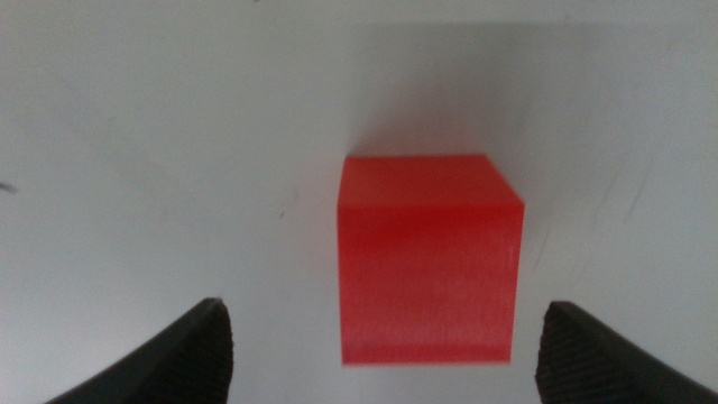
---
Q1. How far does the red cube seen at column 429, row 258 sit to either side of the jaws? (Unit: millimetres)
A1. Right: 12 mm.

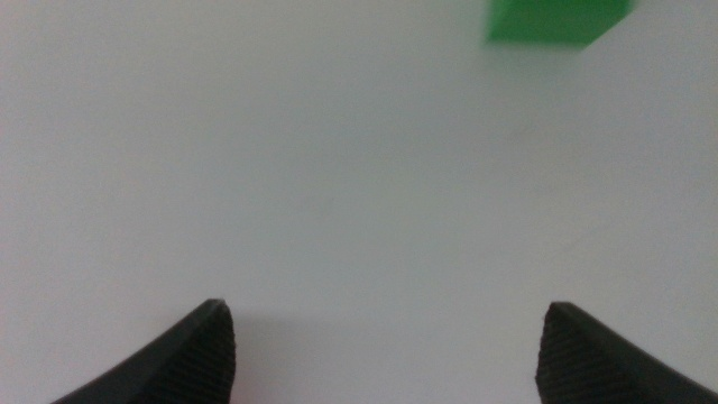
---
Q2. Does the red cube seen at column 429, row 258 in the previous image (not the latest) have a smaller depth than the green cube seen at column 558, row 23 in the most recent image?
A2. Yes.

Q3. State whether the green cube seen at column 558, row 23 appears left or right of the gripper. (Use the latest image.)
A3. Right.

